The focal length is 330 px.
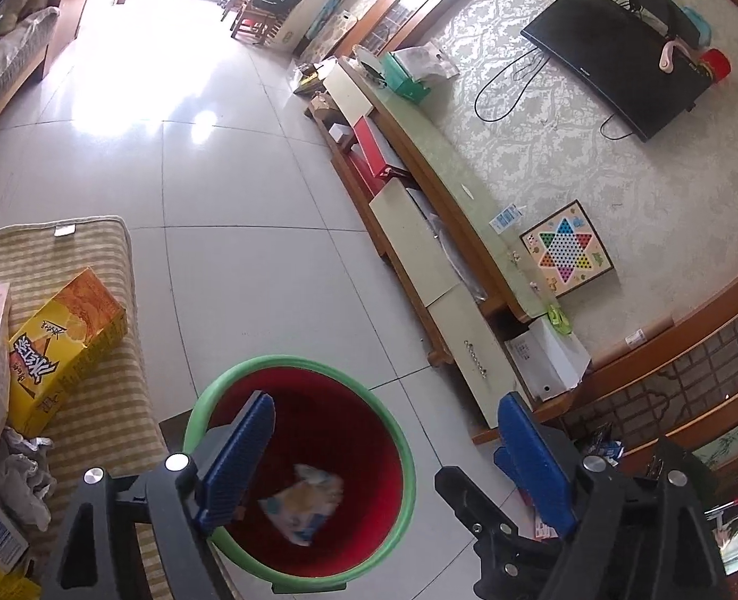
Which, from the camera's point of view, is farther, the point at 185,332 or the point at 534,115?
the point at 534,115

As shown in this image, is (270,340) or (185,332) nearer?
(185,332)

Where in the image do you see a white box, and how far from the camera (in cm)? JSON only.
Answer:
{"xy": [546, 357], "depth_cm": 89.6}

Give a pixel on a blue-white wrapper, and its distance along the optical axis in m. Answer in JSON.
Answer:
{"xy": [304, 506], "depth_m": 0.339}

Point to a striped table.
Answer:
(105, 405)

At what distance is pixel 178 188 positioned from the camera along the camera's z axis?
0.868 m

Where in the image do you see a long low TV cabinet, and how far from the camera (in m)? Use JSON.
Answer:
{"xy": [440, 203], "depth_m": 1.037}

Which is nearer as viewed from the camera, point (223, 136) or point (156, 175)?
point (156, 175)

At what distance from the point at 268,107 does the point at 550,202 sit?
143.3cm

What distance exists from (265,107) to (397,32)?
2.971 ft

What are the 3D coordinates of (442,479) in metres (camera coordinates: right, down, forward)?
(0.037, 0.094, 0.150)

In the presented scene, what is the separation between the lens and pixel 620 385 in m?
0.900

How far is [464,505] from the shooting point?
5.21 inches

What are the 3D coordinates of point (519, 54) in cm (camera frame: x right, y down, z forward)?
(66.9, -114.4, 107.2)

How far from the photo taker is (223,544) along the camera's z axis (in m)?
0.182

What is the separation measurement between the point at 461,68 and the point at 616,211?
1028mm

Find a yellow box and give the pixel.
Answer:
[63, 347]

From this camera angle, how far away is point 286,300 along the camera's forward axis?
907mm

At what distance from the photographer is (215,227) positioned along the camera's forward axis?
0.887 metres

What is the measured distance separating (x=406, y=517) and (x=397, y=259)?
0.978m

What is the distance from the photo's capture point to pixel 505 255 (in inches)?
38.92

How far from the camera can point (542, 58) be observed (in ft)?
3.284
